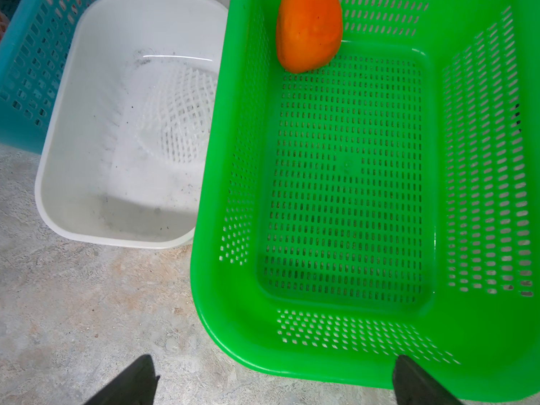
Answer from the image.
Operator: how much do we shift the wrist sideways to center the fingers on the green basket at column 385, row 239
Roughly is fine. Say it as you would aloud.
Robot: right twelve centimetres
Operator: my fingertips and the blue basket at column 5, row 116, less than 60 centimetres apart?
Robot: yes
Operator: How far vertically does the orange at column 311, row 21 sit from the gripper's forward line, in the gripper's own frame? Roughly is fine. Say it as you would aloud.
Robot: up fifteen centimetres
Operator: Before grasping the orange at column 311, row 21, does the gripper need to go left?
Robot: no
